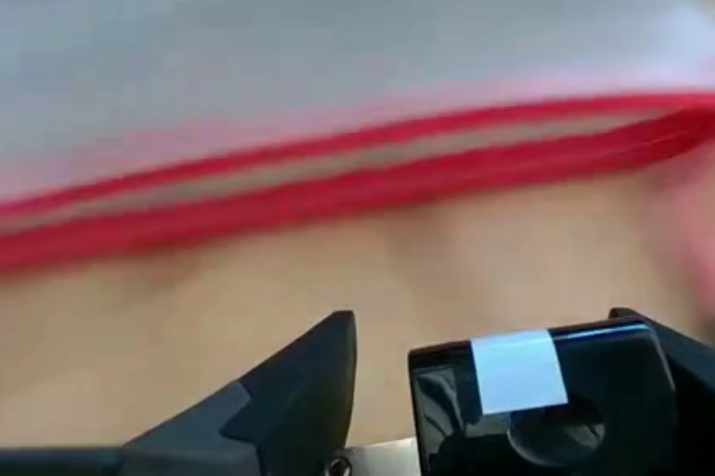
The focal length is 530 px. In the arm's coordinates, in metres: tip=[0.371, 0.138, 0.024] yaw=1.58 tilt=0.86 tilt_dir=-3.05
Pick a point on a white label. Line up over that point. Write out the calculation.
White label: pixel (519, 373)
Going straight down, the gripper lands at: (488, 384)
Offset right in the image: about 0.004 m
Offset up in the image: about -0.016 m (as if seen from straight overhead; perspective puts the point's pixel above the landing spot)
Image right, in the arm's axes = (cos(yaw), sin(yaw)) = (cos(1.58), sin(1.58)) = (-0.009, 1.000)
Image up, in the arm's axes = (-sin(yaw), cos(yaw)) = (-1.000, -0.009)
Move = offset right * image right + offset up * image up = 0.004 * (-0.009, 1.000) + (-0.016) * (-1.000, -0.009) = (0.016, 0.004) m
Target = tip + move = (0.371, 0.138) + (0.016, 0.004) = (0.387, 0.142) m
Distance to move = sqrt(0.016^2 + 0.004^2) = 0.016 m
Already lined up (within 0.02 m)? 0.016 < 0.02, so yes
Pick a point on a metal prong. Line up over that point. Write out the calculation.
Metal prong: pixel (377, 465)
Going straight down, the gripper lands at: (488, 384)
Offset right in the image: about -0.018 m
Offset up in the image: about -0.027 m
Image right, in the arm's axes = (cos(yaw), sin(yaw)) = (cos(1.58), sin(1.58)) = (-0.009, 1.000)
Image up, in the arm's axes = (-sin(yaw), cos(yaw)) = (-1.000, -0.009)
Move = offset right * image right + offset up * image up = -0.018 * (-0.009, 1.000) + (-0.027) * (-1.000, -0.009) = (0.027, -0.018) m
Target = tip + move = (0.371, 0.138) + (0.027, -0.018) = (0.398, 0.120) m
Distance to move = sqrt(0.027^2 + (-0.018)^2) = 0.032 m
Already lined up (within 0.02 m)? 0.032 >= 0.02, so no
